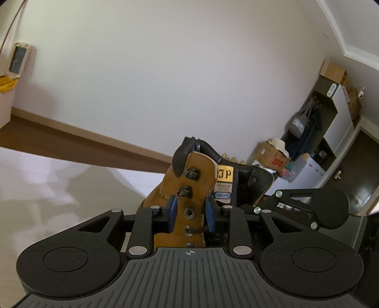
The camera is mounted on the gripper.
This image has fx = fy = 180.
Question: From the camera, how far is pixel (x=172, y=119), in m? Format: JSON
Answer: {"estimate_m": 1.59}

Question: Say whether the white floor at (x=59, y=184) sits closer to the lens than pixel (x=339, y=156) does. Format: JSON
Answer: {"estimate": true}

Question: Is it pixel (x=208, y=292) or pixel (x=229, y=29) that's closer to the camera? Format: JSON
Answer: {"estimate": "pixel (x=208, y=292)"}

Question: How far from the camera would you say pixel (x=94, y=136) is, in m? Format: JSON
Answer: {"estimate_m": 1.45}

Question: From the camera, how far is pixel (x=43, y=136), in m? Format: JSON
Answer: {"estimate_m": 1.10}

Question: How far off is pixel (x=302, y=69) from whoever took this picture, in m? Format: JSON
Answer: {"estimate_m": 1.63}

Question: Could you work out the distance between pixel (x=339, y=156) and the white floor at (x=59, y=184), in m? Format: JSON
Answer: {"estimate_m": 3.71}

